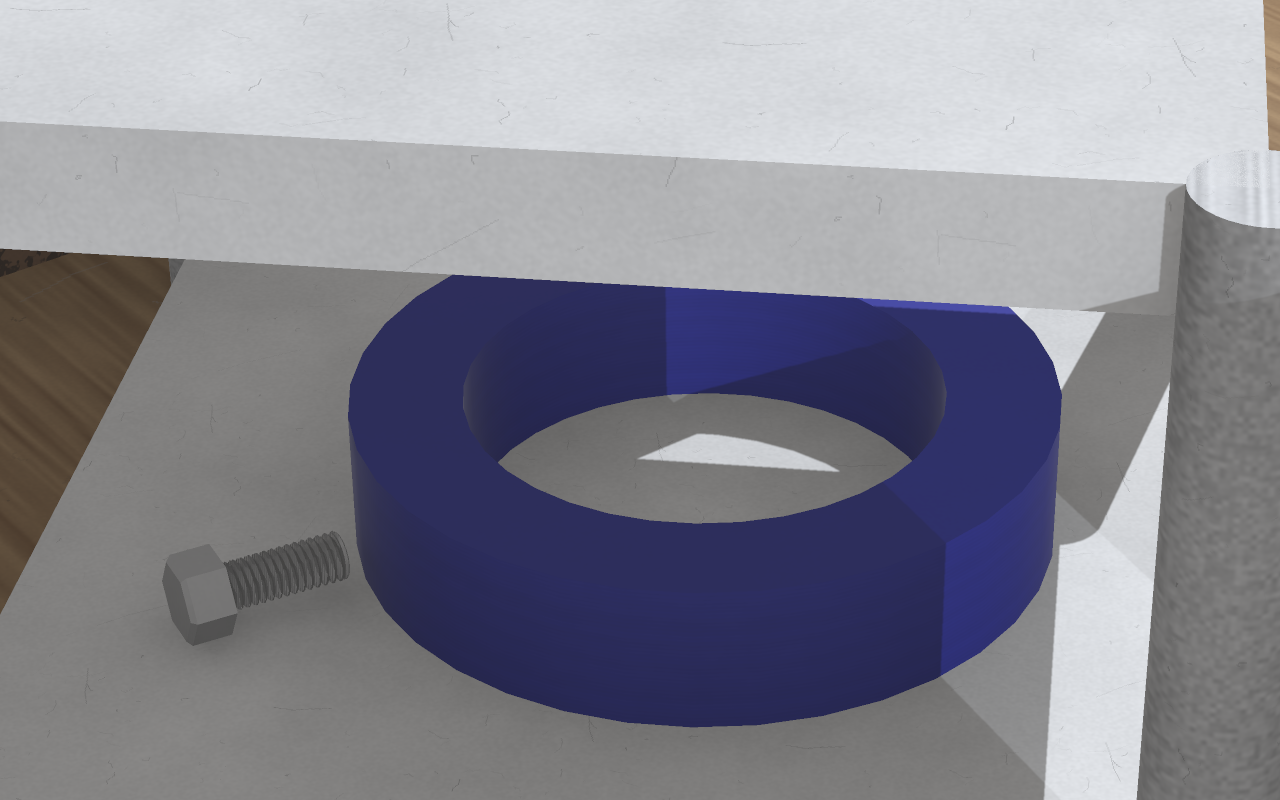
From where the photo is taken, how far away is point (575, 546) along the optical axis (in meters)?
0.49

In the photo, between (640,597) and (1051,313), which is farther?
(1051,313)

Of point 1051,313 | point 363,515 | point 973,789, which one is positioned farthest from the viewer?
point 1051,313

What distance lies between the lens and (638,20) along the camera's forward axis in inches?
14.00

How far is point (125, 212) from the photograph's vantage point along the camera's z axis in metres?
0.34

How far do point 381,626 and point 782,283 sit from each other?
0.651 ft

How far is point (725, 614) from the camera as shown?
1.597 ft

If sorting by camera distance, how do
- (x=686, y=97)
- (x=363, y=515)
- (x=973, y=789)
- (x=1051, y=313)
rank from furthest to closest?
1. (x=1051, y=313)
2. (x=363, y=515)
3. (x=973, y=789)
4. (x=686, y=97)

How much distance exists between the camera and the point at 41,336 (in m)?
0.62

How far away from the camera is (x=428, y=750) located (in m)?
0.49

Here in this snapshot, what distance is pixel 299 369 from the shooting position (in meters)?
0.59

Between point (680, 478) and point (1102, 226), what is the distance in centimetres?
23.3

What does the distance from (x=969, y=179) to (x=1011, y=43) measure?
0.03m

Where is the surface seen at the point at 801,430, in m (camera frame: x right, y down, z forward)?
(0.027, 0.005, 0.567)

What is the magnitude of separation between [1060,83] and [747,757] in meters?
0.17

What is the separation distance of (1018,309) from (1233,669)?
262mm

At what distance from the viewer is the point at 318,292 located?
60.8 cm

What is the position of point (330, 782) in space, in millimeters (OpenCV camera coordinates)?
(-45, 55, 487)

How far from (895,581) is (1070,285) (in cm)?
16.6

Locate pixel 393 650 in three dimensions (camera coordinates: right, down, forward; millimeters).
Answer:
(-37, 38, 515)

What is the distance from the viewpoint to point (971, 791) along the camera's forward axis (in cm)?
48.3

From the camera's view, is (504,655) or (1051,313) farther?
(1051,313)
